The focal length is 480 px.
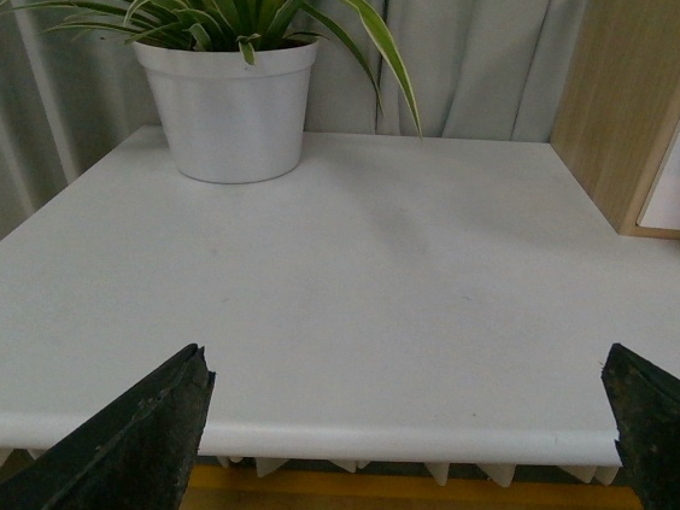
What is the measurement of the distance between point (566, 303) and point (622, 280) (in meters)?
0.069

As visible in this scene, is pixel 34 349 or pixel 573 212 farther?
pixel 573 212

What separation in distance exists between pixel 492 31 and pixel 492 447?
0.496 meters

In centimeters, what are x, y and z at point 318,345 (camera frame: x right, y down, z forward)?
(-1.4, 5.9, 31.5)

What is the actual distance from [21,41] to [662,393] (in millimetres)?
699

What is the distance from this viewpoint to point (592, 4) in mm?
539

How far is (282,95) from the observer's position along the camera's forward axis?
1.561 feet

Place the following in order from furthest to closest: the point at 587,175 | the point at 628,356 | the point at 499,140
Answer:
1. the point at 499,140
2. the point at 587,175
3. the point at 628,356

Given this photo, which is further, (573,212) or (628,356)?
(573,212)

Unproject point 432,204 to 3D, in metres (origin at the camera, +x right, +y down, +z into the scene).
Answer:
(0.095, -0.052, 0.494)

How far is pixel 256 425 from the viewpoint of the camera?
0.854 feet

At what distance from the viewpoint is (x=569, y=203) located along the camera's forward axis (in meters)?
0.504

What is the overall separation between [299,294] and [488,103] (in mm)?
417

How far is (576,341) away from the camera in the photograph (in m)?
0.324

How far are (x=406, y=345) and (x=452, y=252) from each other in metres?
0.131

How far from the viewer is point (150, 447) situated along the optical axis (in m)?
0.076

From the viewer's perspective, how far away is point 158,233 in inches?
17.06

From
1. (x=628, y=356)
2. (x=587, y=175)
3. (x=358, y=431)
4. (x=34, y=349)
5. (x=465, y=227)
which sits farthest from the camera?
(x=587, y=175)

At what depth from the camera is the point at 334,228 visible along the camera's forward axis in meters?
0.448

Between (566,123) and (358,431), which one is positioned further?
(566,123)

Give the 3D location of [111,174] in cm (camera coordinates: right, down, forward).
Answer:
(-25.0, -8.8, 53.5)

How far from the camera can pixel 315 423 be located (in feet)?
0.860

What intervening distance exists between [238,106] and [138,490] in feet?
1.407
